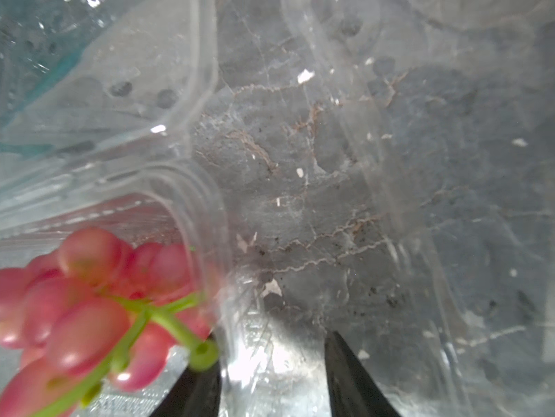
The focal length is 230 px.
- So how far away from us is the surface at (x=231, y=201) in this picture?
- It's roughly 4.5 inches from the lens.
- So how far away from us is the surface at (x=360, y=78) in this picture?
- It's roughly 3.7 inches from the lens.
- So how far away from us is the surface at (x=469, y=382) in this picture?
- It's roughly 3.4 inches from the lens.
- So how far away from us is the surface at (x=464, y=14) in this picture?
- It's roughly 3.3 inches from the lens.
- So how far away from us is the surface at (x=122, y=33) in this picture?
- It's roughly 5.1 inches from the lens.
